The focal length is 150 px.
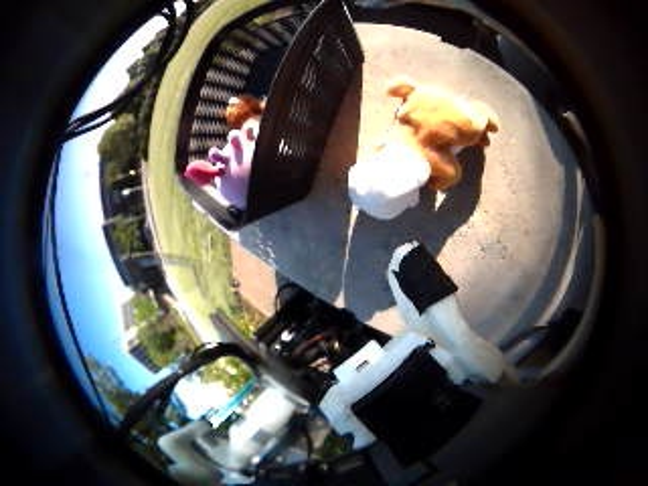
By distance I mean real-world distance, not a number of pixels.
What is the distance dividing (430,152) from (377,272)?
207 mm

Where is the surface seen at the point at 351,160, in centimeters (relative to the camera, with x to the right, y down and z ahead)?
(4.2, -11.8, 21.3)

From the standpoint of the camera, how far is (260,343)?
31.3cm

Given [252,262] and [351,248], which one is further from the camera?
[252,262]

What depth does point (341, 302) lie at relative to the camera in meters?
0.34

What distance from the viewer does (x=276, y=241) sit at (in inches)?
14.19

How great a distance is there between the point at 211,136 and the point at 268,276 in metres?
1.30

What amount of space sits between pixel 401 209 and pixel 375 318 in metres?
0.26

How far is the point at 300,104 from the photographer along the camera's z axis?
0.411 feet

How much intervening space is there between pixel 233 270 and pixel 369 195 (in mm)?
2025

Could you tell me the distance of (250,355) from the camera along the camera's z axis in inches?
11.90

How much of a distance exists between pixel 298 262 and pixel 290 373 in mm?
285

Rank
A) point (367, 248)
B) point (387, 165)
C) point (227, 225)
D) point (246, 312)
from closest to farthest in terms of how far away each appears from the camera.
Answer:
1. point (387, 165)
2. point (227, 225)
3. point (367, 248)
4. point (246, 312)

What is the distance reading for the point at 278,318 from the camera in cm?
37.5

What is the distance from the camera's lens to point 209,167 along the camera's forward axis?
0.13 metres

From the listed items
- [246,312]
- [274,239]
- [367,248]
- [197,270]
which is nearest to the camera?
[367,248]

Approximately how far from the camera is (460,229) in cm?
17.1

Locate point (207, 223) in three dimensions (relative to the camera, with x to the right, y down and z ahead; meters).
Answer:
(-1.490, -0.202, 1.689)

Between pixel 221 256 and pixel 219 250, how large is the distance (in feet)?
0.29

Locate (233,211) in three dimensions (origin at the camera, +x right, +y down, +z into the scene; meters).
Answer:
(-0.132, -0.041, 0.207)

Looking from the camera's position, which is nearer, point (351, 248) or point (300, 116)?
point (300, 116)

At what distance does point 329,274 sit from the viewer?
0.32 meters

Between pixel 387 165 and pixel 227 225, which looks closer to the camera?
pixel 387 165
